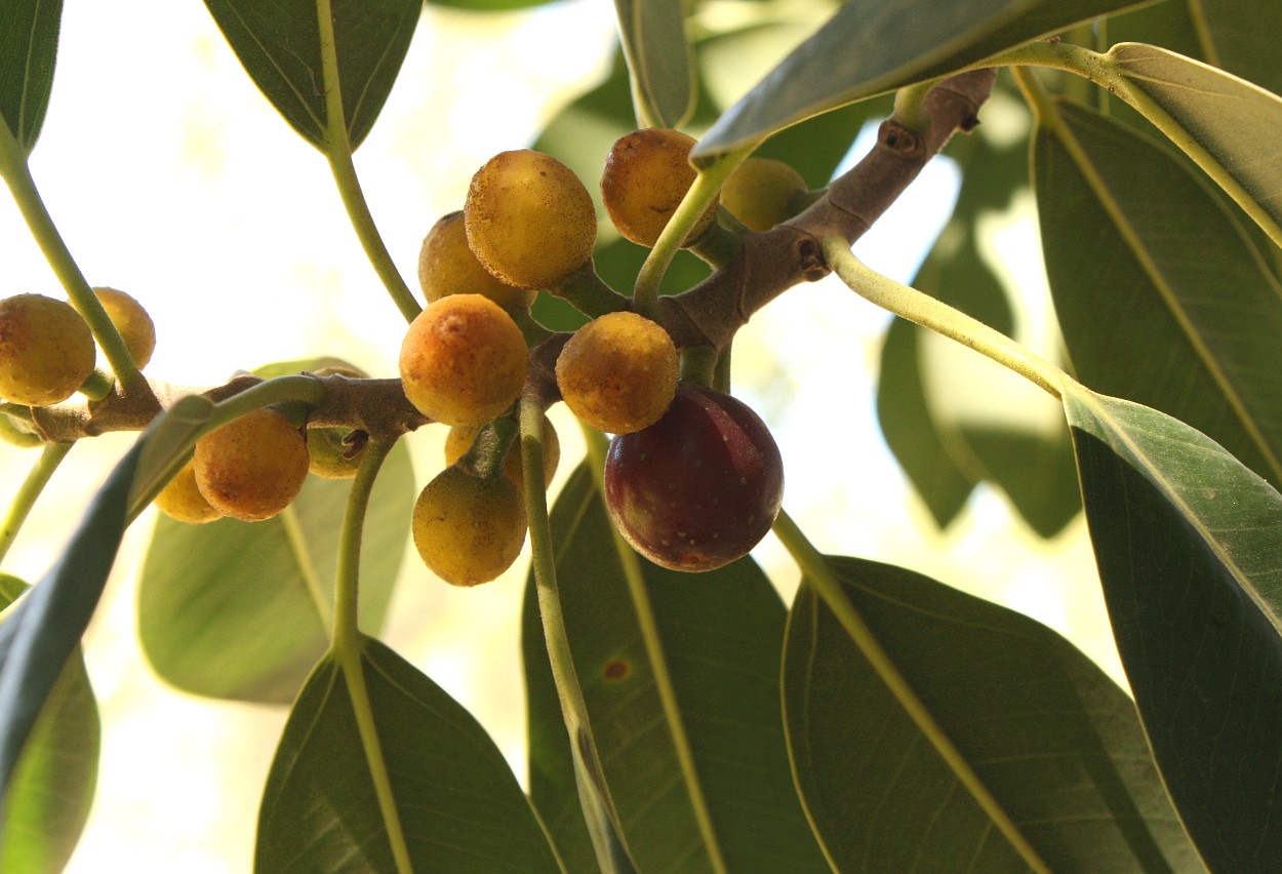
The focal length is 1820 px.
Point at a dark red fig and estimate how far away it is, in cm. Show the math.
Pixel: (695, 482)
Opposite edges: (631, 544), (760, 421)
Span in the image = √((760 − 631)² + (544 − 421)²) = 178 px
Physical span ≈ 1.9 cm
Distance = focal length × physical span / span in the image = 1820 × 1.9 / 178 = 19.4 cm
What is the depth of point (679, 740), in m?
0.247
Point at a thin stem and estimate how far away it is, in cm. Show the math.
Pixel: (942, 318)
Opposite edges: (824, 251), (1065, 385)
Span in the image = √((1065 − 824)² + (385 − 251)²) = 276 px
Physical span ≈ 2.9 cm
Distance = focal length × physical span / span in the image = 1820 × 2.9 / 276 = 19.1 cm
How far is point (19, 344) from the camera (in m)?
0.184
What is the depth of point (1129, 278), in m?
0.268
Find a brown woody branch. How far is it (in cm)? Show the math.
Pixel: (678, 315)
Opposite edges: (47, 438), (994, 77)
Span in the image = √((994 − 47)² + (438 − 77)²) = 1013 px
Physical span ≈ 12.0 cm
Distance = focal length × physical span / span in the image = 1820 × 12.0 / 1013 = 21.6 cm
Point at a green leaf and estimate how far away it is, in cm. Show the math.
Pixel: (988, 719)
Opposite edges: (788, 658), (1195, 853)
Span in the image = √((1195 − 788)² + (853 − 658)²) = 451 px
Physical span ≈ 5.5 cm
Distance = focal length × physical span / span in the image = 1820 × 5.5 / 451 = 22.2 cm
